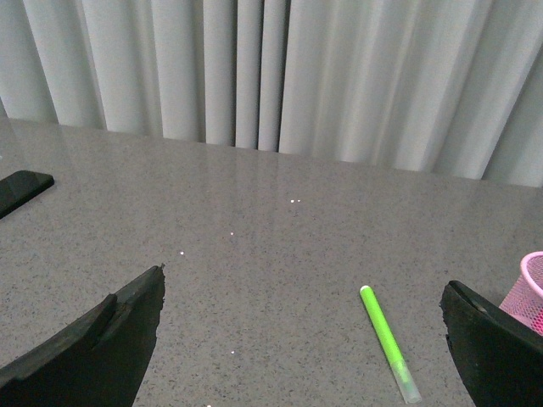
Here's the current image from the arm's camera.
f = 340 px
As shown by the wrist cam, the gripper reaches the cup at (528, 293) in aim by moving down.
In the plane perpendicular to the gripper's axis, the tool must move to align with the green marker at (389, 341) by 106 mm right and 208 mm down.
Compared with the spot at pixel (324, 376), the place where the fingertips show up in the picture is higher.
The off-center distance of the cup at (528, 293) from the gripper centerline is 232 mm right.
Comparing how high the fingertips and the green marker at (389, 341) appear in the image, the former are higher.
